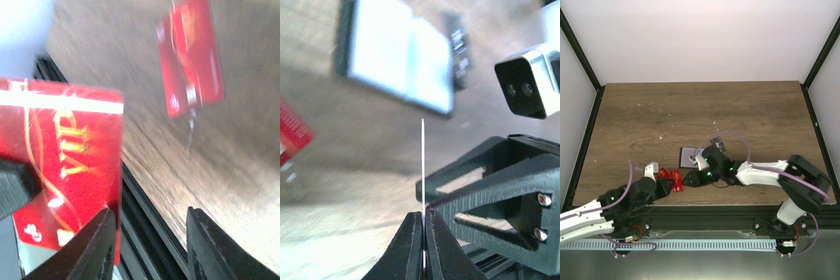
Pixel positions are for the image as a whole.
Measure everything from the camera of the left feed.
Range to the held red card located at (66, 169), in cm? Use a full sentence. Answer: Along the camera's viewing axis, the held red card located at (66, 169) is 9.4 cm out.
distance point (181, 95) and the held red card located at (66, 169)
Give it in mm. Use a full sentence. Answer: A string stretched from point (181, 95) to the held red card located at (66, 169) would measure 116 mm.
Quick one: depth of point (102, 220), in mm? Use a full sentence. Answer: The depth of point (102, 220) is 82 mm.
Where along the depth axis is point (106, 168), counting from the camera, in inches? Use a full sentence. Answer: In camera coordinates, point (106, 168) has a depth of 3.5 in.
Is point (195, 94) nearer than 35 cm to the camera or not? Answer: yes
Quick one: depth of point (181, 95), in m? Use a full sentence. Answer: Relative to the camera, point (181, 95) sits at a depth of 0.179 m.
